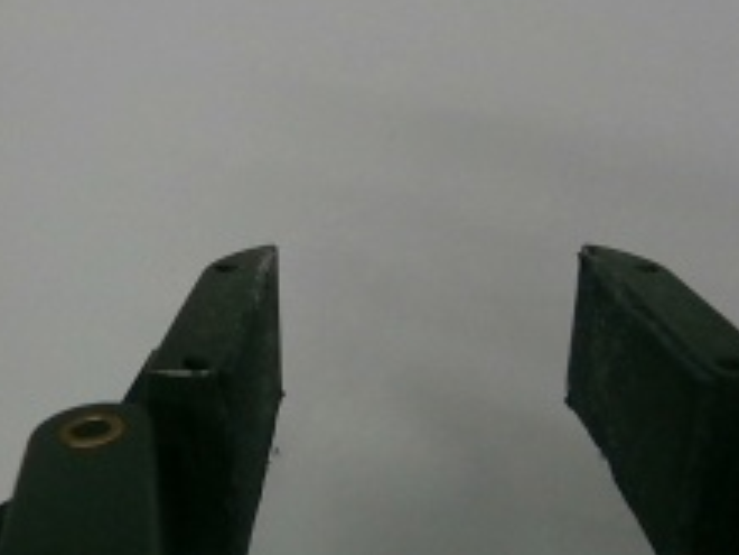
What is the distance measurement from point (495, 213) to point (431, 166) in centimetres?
1.8

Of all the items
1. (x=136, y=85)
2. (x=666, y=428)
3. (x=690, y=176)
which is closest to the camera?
(x=666, y=428)

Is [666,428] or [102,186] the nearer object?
[666,428]

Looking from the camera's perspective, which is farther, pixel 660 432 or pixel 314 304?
pixel 314 304

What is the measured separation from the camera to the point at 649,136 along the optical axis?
0.163 meters

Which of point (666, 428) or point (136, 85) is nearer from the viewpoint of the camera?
point (666, 428)

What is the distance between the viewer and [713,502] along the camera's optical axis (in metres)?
0.071

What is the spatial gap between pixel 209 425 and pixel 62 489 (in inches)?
0.61

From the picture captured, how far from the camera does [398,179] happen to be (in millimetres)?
159

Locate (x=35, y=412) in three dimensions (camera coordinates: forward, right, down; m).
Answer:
(0.134, -0.061, 0.025)

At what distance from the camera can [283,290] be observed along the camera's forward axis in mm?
146

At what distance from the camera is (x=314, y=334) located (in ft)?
0.461

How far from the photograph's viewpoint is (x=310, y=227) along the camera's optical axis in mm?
153

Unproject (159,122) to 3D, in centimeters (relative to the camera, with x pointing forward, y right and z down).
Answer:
(17.1, -4.9, -3.6)

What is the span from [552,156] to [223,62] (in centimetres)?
8.4

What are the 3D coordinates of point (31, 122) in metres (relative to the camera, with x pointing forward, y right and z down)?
(0.172, -0.080, -0.037)

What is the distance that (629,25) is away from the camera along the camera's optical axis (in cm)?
18.2

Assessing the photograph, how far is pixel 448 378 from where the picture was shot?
0.443 feet

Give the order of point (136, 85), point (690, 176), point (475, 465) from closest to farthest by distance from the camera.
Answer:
1. point (475, 465)
2. point (690, 176)
3. point (136, 85)

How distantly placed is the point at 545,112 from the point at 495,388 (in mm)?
70

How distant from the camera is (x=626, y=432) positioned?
8.4 cm

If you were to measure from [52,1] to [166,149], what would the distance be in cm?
6.7
